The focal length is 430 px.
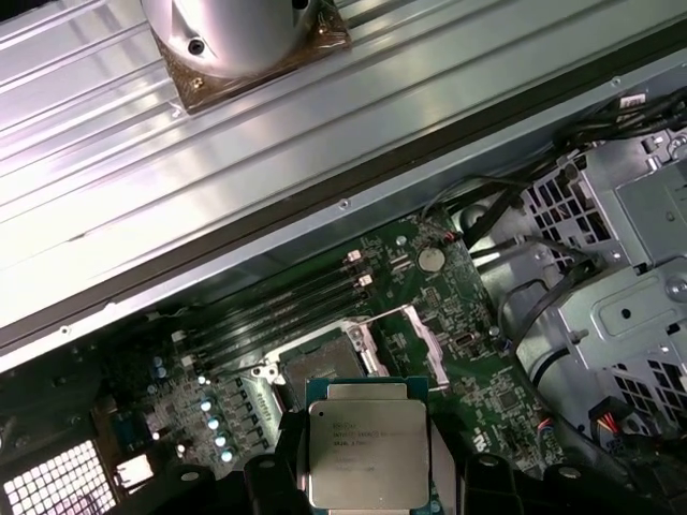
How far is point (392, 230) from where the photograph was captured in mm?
340

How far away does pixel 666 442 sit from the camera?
9.52 inches

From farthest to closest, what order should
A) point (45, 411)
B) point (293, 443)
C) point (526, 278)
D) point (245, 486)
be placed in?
point (526, 278)
point (45, 411)
point (293, 443)
point (245, 486)

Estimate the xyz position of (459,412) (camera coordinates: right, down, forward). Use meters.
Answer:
(0.090, 0.115, 0.325)

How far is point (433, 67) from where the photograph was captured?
1.233 feet

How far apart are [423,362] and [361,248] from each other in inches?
3.99

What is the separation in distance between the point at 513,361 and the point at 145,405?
28.6 centimetres

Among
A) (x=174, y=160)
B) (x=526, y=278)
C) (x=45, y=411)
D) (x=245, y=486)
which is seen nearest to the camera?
(x=245, y=486)

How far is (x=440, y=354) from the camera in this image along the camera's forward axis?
329mm

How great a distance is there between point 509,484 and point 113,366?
1.068ft

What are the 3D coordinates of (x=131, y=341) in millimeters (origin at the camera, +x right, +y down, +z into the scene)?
(-164, 61, 327)

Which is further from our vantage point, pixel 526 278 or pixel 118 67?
pixel 118 67

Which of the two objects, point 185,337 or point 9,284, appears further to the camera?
point 9,284

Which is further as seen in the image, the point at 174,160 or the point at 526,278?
the point at 174,160

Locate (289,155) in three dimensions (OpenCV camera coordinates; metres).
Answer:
(-0.048, -0.095, 0.372)

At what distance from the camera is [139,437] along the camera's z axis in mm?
325

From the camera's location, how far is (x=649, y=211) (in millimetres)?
254

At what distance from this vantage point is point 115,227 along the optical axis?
14.55 inches

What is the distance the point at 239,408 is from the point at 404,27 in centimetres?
35.6

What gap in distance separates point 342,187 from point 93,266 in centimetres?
28.1

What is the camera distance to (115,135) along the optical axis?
0.38 m

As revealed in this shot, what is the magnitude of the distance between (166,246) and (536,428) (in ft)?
1.10

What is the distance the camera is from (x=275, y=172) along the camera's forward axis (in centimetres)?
37.1
